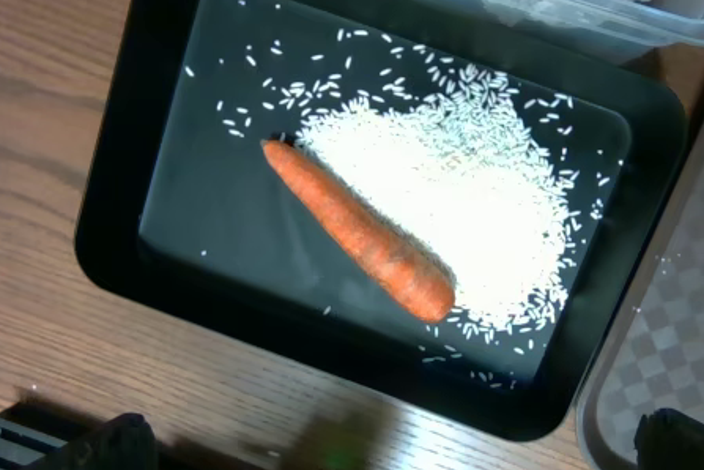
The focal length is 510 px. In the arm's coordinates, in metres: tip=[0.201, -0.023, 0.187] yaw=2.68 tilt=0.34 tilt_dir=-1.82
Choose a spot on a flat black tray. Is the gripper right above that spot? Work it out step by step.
Flat black tray: at (169, 210)
Where the gripper would land: (415, 282)
Error right in the picture ≈ -0.145 m
Error up in the picture ≈ 0.034 m
Picture right, in the arm's axes = (cos(yaw), sin(yaw)) = (cos(2.68), sin(2.68)) = (-0.895, 0.445)
Picture up, in the arm's axes = (-sin(yaw), cos(yaw)) = (-0.445, -0.895)
Move = error right · picture right + error up · picture up = -0.145 · (-0.895, 0.445) + 0.034 · (-0.445, -0.895) = (0.115, -0.095) m
Target = tip + move = (0.201, -0.023) + (0.115, -0.095) = (0.316, -0.118) m
Length of the move = √(0.115² + (-0.095)²) = 0.149 m
Lined up (within 0.02 m)? 0.149 ≥ 0.02, so no
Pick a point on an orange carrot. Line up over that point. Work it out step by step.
Orange carrot: at (363, 232)
Where the gripper would land: (415, 282)
Error right in the picture ≈ -0.028 m
Error up in the picture ≈ 0.025 m
Picture right, in the arm's axes = (cos(yaw), sin(yaw)) = (cos(2.68), sin(2.68)) = (-0.895, 0.445)
Picture up, in the arm's axes = (-sin(yaw), cos(yaw)) = (-0.445, -0.895)
Move = error right · picture right + error up · picture up = -0.028 · (-0.895, 0.445) + 0.025 · (-0.445, -0.895) = (0.014, -0.035) m
Target = tip + move = (0.201, -0.023) + (0.014, -0.035) = (0.215, -0.058) m
Length of the move = √(0.014² + (-0.035)²) = 0.038 m
Already lined up (within 0.02 m)? 0.038 ≥ 0.02, so no
